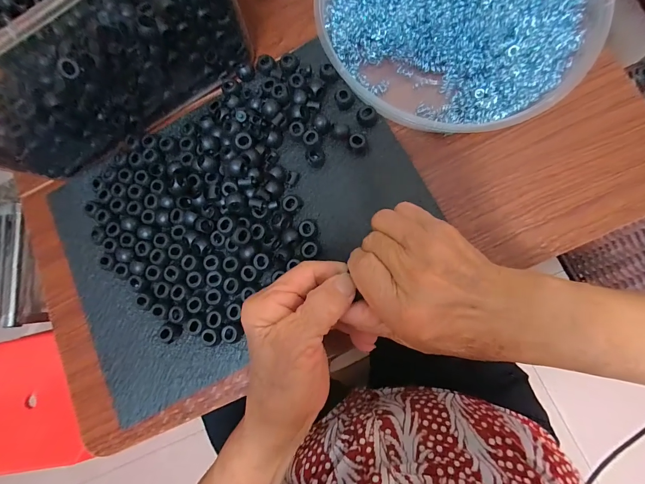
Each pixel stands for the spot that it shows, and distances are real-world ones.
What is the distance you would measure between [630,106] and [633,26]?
2.983ft

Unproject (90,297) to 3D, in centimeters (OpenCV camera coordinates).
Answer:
(-22.9, 5.4, 30.5)

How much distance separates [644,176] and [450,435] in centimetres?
27.2

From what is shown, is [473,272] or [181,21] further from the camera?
[181,21]

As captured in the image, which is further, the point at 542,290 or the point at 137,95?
the point at 137,95

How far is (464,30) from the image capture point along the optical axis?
0.857 ft

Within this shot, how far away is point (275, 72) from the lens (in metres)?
0.30

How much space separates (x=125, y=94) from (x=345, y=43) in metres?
0.20

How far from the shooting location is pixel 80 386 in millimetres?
300

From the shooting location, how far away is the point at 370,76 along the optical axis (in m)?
0.30

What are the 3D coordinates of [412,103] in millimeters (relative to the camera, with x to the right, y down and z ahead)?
(86, -134, 299)

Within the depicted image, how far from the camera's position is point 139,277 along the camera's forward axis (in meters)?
0.28

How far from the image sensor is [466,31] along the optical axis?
0.26 metres

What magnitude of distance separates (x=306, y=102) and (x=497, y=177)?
183 mm

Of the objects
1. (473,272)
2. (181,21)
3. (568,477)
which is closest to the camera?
(473,272)

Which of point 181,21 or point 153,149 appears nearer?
point 181,21

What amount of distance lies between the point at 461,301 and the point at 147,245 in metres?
0.27

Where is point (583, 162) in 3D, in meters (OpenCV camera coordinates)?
(0.221, -0.068, 0.263)

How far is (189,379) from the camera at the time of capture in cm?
27.6

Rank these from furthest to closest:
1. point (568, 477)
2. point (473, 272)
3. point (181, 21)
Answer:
point (568, 477) > point (181, 21) > point (473, 272)

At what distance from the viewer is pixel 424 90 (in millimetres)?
297

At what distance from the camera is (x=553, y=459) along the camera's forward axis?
0.923ft

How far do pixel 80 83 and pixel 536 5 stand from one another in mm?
363
